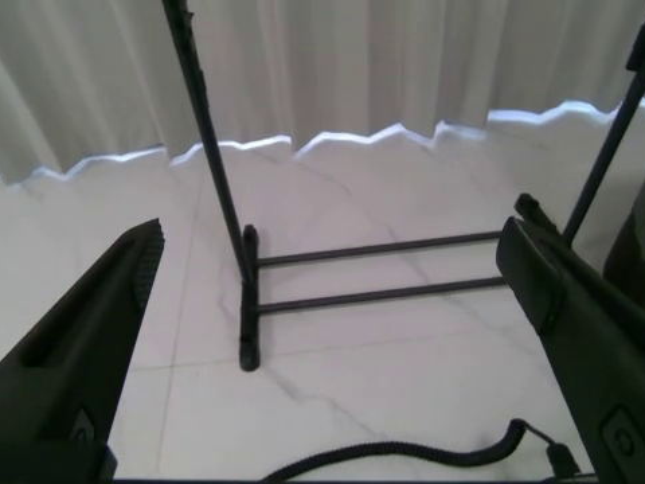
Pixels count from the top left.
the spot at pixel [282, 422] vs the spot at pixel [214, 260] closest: the spot at pixel [282, 422]
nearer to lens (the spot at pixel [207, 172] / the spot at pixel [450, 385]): the spot at pixel [450, 385]
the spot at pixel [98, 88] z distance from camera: 126.5 cm
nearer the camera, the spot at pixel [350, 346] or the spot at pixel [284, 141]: the spot at pixel [350, 346]
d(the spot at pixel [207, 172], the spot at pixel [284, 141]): 27.8 cm
